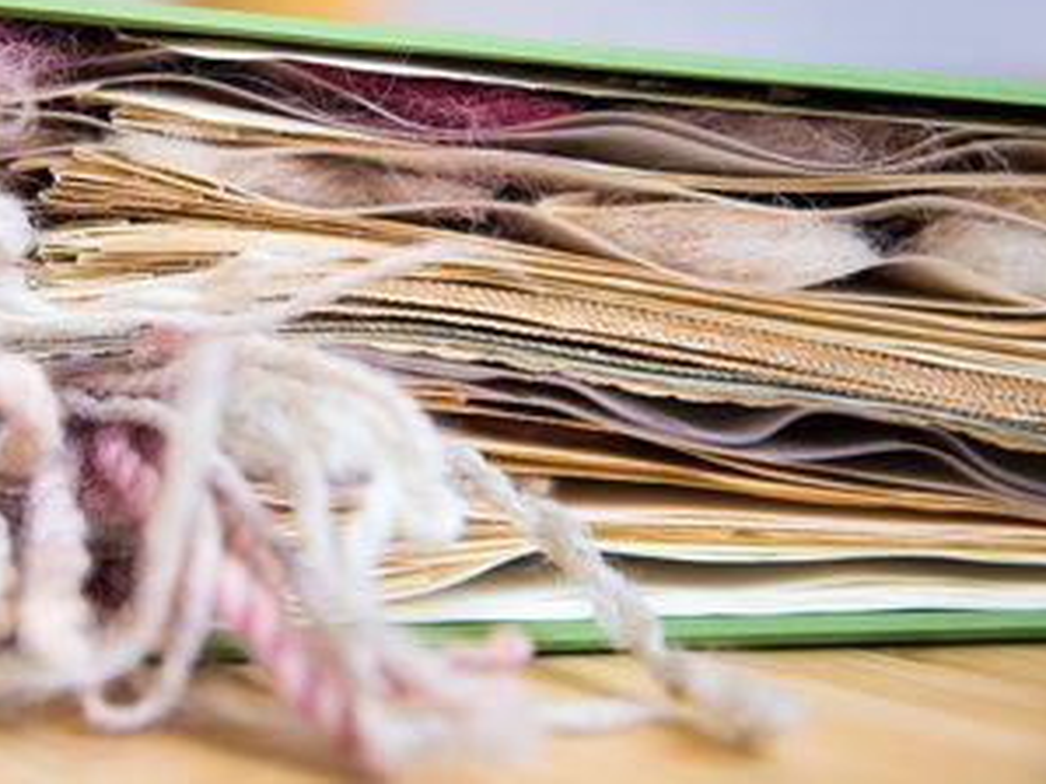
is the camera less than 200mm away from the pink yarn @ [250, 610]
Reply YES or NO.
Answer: NO
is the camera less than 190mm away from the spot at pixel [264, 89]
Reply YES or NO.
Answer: NO
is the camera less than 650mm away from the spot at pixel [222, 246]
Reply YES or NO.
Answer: YES
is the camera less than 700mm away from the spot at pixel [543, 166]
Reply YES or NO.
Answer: YES
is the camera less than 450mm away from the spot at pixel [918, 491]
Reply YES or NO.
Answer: YES
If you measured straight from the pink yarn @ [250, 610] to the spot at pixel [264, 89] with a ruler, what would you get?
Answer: 8.2cm
